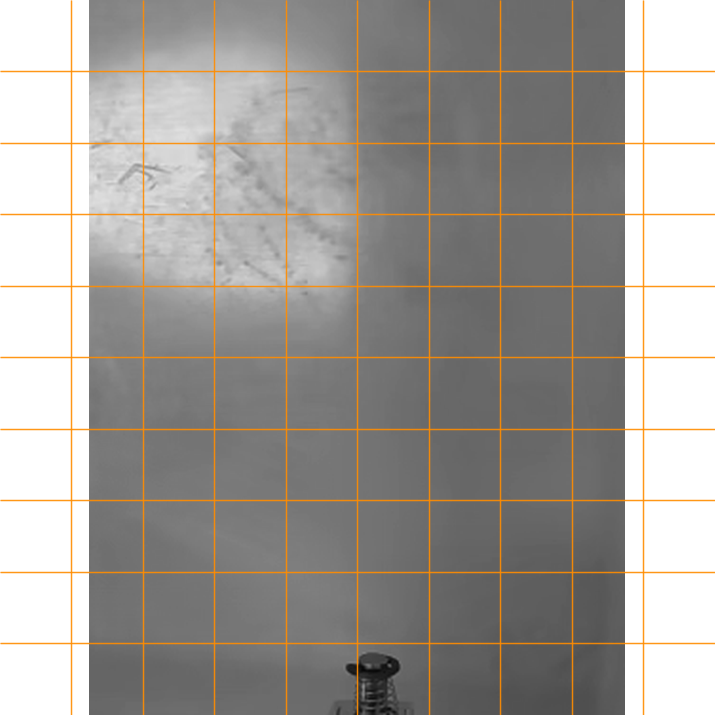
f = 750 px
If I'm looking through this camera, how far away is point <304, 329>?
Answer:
8.0 in
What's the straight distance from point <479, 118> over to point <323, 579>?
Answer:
5.2 in
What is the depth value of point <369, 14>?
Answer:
7.5 in
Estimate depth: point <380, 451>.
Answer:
8.1 in
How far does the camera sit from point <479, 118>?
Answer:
7.5 in
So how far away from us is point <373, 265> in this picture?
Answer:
7.8 in
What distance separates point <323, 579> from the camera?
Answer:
8.4 in
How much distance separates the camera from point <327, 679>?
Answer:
8.6 in
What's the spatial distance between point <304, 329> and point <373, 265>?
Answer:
1.0 in
